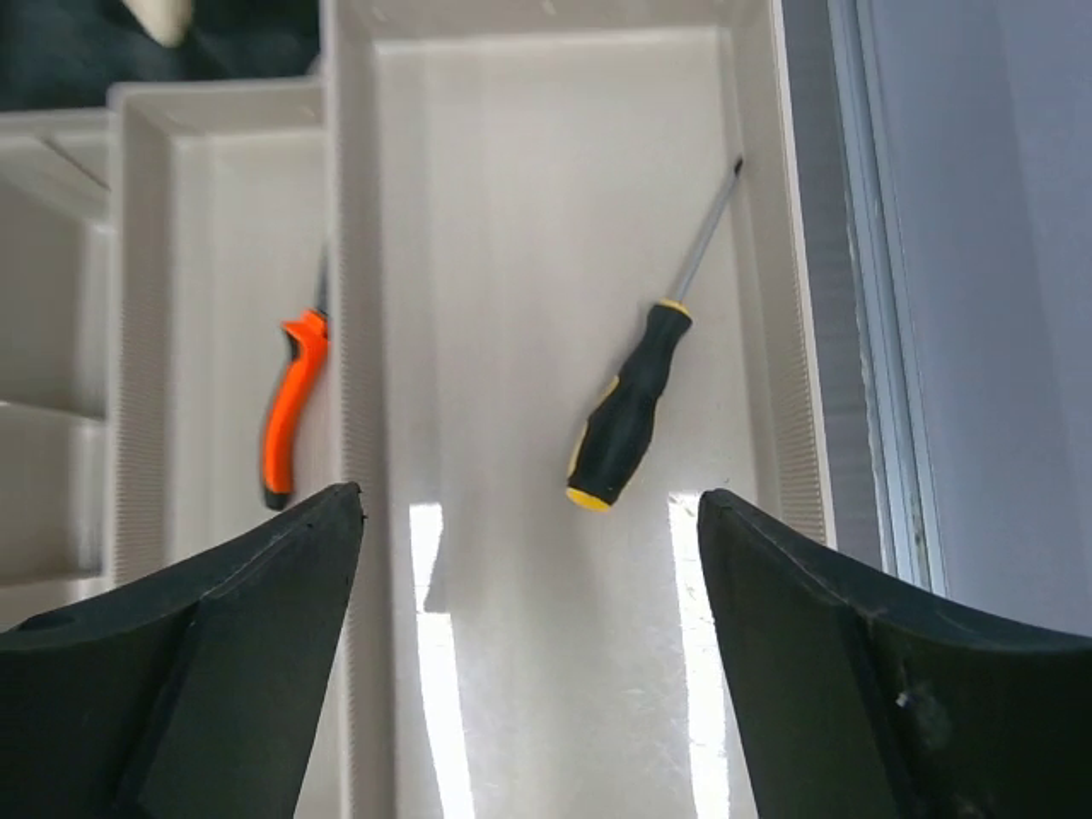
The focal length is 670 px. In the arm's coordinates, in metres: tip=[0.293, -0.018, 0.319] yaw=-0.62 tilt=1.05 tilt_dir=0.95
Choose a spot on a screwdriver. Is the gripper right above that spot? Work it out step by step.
Screwdriver: at (616, 439)
Where the gripper would land: (531, 513)
Error right in the image ≈ 0.030 m
Error up in the image ≈ 0.025 m
Image right, in the arm's axes = (cos(yaw), sin(yaw)) = (cos(-0.62), sin(-0.62)) = (0.814, -0.581)
Image up, in the arm's axes = (-sin(yaw), cos(yaw)) = (0.581, 0.814)
Move = error right × image right + error up × image up = 0.030 × (0.814, -0.581) + 0.025 × (0.581, 0.814) = (0.039, 0.003) m
New position = tip + move = (0.293, -0.018) + (0.039, 0.003) = (0.332, -0.015) m
Distance to move = √(0.039² + 0.003²) = 0.039 m
Lined up (within 0.02 m)? 0.039 ≥ 0.02, so no
